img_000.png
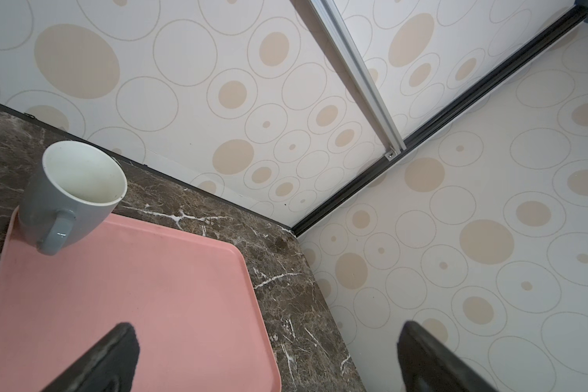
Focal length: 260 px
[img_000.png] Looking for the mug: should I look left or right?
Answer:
left
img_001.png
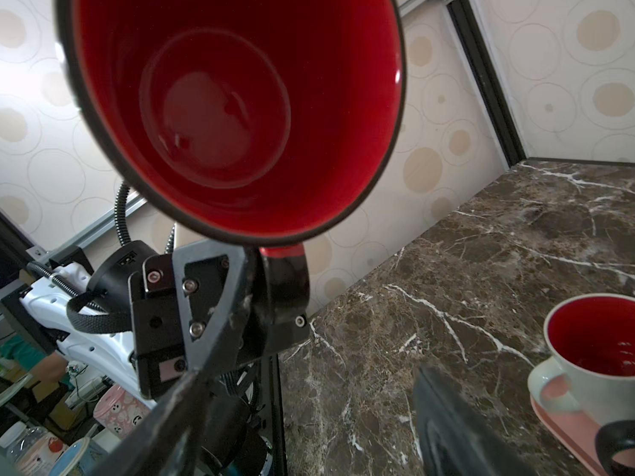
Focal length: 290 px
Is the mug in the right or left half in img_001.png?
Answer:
right
